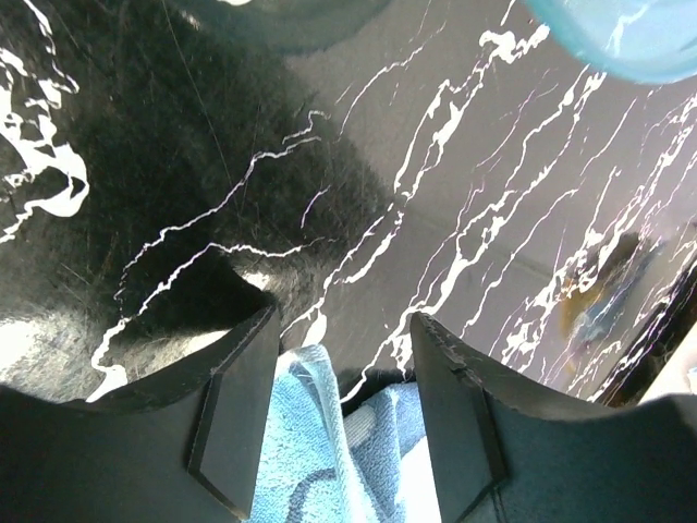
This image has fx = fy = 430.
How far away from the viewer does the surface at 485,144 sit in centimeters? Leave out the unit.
18.2
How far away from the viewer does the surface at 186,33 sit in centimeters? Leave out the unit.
10.5
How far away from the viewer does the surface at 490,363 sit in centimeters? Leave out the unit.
9.4
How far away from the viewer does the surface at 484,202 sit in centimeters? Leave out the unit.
19.7
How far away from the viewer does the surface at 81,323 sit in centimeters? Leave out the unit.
11.8
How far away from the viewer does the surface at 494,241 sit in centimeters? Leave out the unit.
21.4
